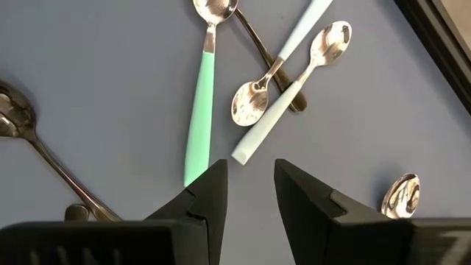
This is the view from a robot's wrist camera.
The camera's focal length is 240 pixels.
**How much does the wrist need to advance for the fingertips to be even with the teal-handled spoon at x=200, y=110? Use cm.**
Looks like 9.7cm.

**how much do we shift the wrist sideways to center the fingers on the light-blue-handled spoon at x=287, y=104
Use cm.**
3.6cm to the right, more or less.

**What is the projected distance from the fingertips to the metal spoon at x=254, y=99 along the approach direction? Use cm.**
About 11.3cm along the axis.

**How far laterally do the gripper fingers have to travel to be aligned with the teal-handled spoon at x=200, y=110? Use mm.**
Probably 40mm to the left.

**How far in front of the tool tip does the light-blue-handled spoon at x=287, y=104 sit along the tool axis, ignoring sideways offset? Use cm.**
Around 11.5cm forward.

